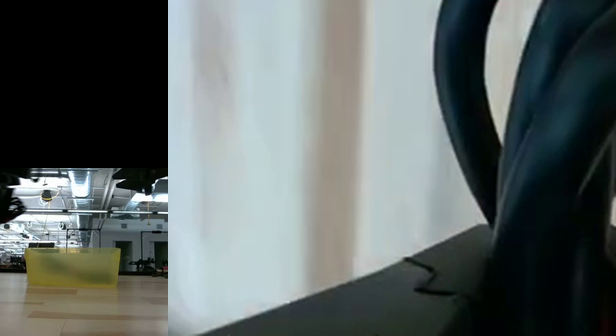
quick q: pixel (x=508, y=230) farther from cam than pixel (x=402, y=223)? Reply YES or NO.
=> NO
Estimate the camera's range to pixel (x=240, y=66).
=> 357 millimetres, roughly.
How far does pixel (x=348, y=300) lie from the point of view of this shot?
=> I'd estimate 70 millimetres.
what is distance of pixel (x=590, y=306) to the camera
=> Roughly 77 millimetres.
Which of these two is further from the camera: pixel (x=207, y=68), pixel (x=373, y=292)?
=> It's pixel (x=207, y=68).
Give me the direct distance from pixel (x=240, y=66) to pixel (x=207, y=68).
=> roughly 28 millimetres
